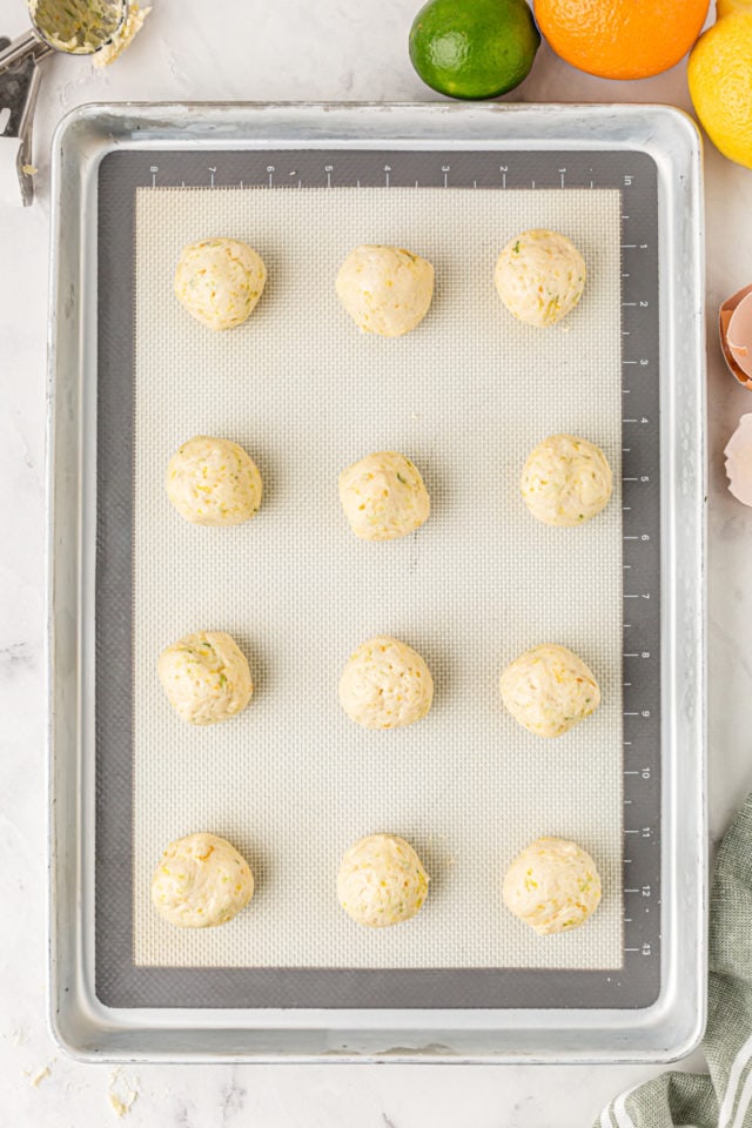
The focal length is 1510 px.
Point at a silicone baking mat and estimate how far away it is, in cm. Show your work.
Position in the image: (376, 589)
Edge pixels: (370, 189), (376, 965)
Size in the image = √((376 - 370)² + (965 - 189)²) = 776 px
True size ≈ 34.3 cm
Depth = focal length × true size / size in the image = 1510 × 34.3 / 776 = 66.7 cm
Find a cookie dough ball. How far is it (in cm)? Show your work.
Position in the image: (201, 883)
Edge pixels: (152, 897), (248, 868)
Size in the image = √((248 - 152)² + (897 - 868)²) = 100 px
True size ≈ 4.3 cm
Depth = focal length × true size / size in the image = 1510 × 4.3 / 100 = 64.9 cm
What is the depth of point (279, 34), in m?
0.680
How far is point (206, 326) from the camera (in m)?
0.664
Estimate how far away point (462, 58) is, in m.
0.634
